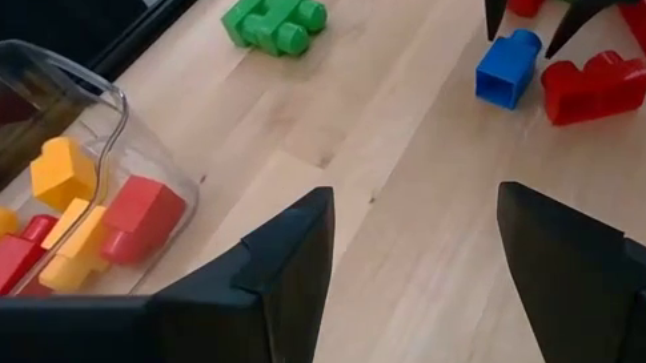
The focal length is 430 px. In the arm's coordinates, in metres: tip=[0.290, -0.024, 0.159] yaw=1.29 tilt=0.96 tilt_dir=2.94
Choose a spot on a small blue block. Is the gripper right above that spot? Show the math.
Small blue block: pixel (505, 68)
Going straight down, the gripper lands at: (425, 334)
Error right in the picture ≈ 0.070 m
Error up in the picture ≈ 0.168 m
Picture right, in the arm's axes = (cos(yaw), sin(yaw)) = (cos(1.29), sin(1.29)) = (0.277, 0.961)
Picture up, in the arm's axes = (-sin(yaw), cos(yaw)) = (-0.961, 0.277)
Move = error right × picture right + error up × picture up = 0.070 × (0.277, 0.961) + 0.168 × (-0.961, 0.277) = (-0.142, 0.114) m
Goal = tip + move = (0.290, -0.024) + (-0.142, 0.114) = (0.148, 0.090) m
Length of the move = √((-0.142)² + 0.114²) = 0.182 m
Lined up (within 0.02 m)? 0.182 ≥ 0.02, so no
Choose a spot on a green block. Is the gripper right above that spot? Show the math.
Green block: pixel (271, 21)
Going straight down, the gripper lands at: (425, 334)
Error right in the picture ≈ -0.119 m
Error up in the picture ≈ 0.257 m
Picture right, in the arm's axes = (cos(yaw), sin(yaw)) = (cos(1.29), sin(1.29)) = (0.277, 0.961)
Picture up, in the arm's axes = (-sin(yaw), cos(yaw)) = (-0.961, 0.277)
Move = error right × picture right + error up × picture up = -0.119 × (0.277, 0.961) + 0.257 × (-0.961, 0.277) = (-0.280, -0.043) m
Goal = tip + move = (0.290, -0.024) + (-0.280, -0.043) = (0.010, -0.067) m
Length of the move = √((-0.280)² + (-0.043)²) = 0.283 m
Lined up (within 0.02 m)? 0.283 ≥ 0.02, so no
